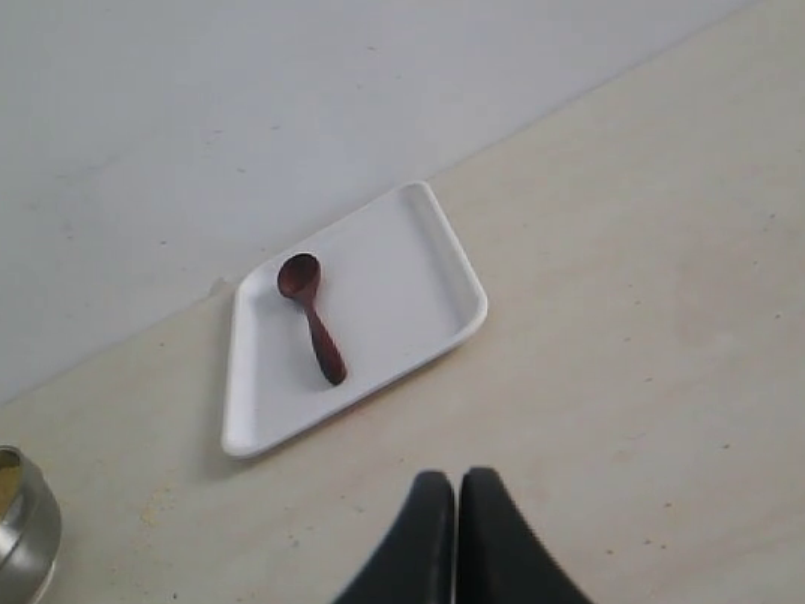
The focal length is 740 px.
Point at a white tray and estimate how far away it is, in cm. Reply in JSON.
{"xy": [401, 297], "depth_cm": 53.8}
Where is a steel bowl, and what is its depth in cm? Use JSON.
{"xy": [21, 544], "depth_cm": 43.3}
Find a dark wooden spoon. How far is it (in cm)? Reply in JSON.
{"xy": [299, 281], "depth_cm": 60.7}
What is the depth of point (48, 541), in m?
0.461
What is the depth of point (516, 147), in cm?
64.3
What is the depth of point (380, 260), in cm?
59.6
